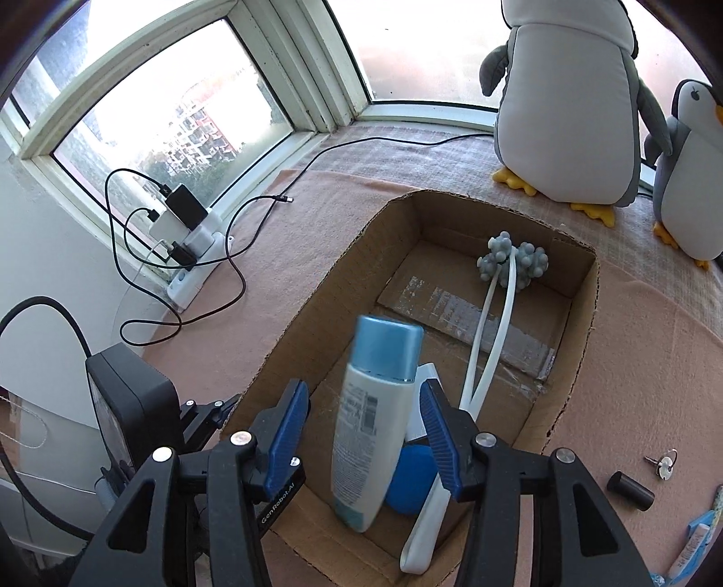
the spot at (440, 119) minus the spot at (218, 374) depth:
3 inches.
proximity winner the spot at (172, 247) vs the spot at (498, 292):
The spot at (498, 292).
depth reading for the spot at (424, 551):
5 inches.
